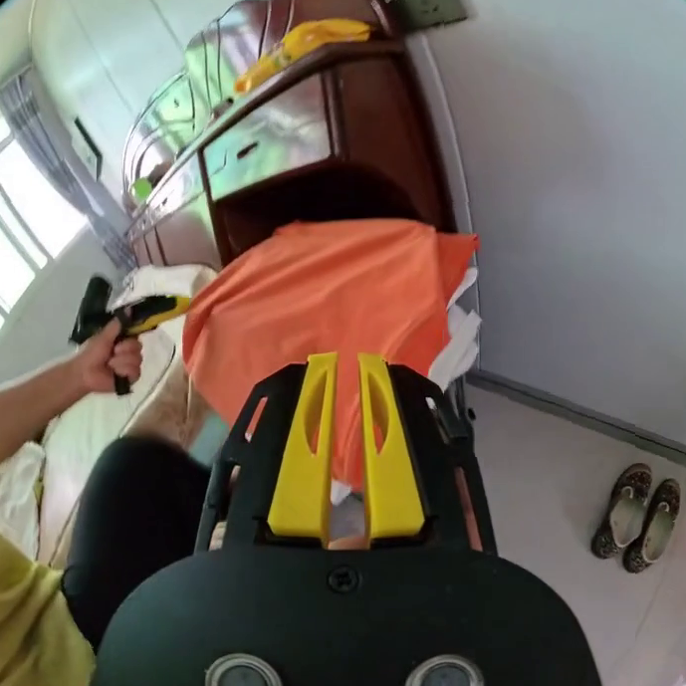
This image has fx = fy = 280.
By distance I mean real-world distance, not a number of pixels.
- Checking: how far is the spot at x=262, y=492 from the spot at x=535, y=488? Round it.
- 72 cm
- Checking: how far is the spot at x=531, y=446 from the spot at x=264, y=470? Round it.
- 75 cm
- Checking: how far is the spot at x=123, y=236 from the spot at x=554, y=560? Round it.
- 331 cm
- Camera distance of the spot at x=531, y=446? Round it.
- 58 cm
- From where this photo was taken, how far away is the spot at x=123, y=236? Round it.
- 202 cm
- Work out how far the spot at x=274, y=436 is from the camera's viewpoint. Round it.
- 8 cm
